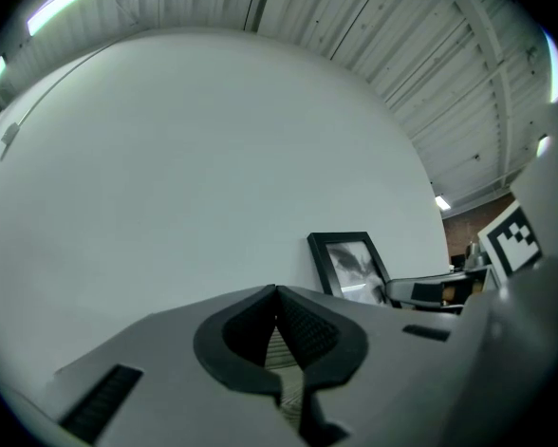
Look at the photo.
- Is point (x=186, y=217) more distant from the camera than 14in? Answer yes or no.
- no
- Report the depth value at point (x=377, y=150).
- It's roughly 14.2in from the lens.
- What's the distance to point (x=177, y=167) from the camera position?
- Estimated at 6.3in.
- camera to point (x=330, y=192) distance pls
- The depth is 9.3in.
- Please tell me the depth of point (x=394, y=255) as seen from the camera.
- 10.2in, roughly.
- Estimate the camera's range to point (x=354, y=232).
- Its depth is about 8.6in.
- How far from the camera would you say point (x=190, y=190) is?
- Around 6.3in.
